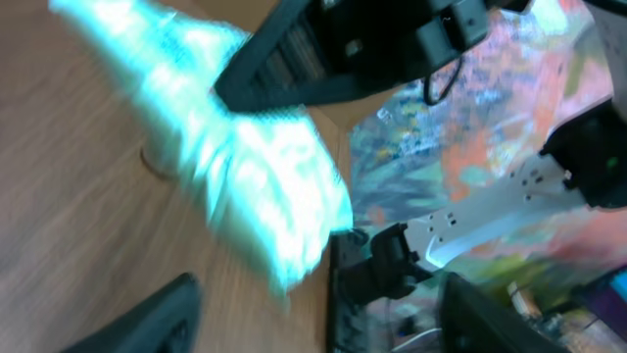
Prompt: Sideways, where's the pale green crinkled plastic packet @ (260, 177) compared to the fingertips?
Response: left by 2.0 cm

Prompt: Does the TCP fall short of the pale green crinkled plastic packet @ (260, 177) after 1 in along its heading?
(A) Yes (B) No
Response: A

